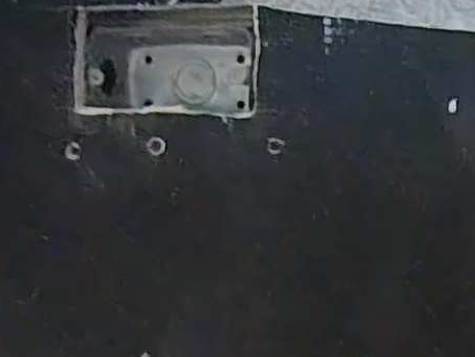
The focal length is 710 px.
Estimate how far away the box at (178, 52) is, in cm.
41.2
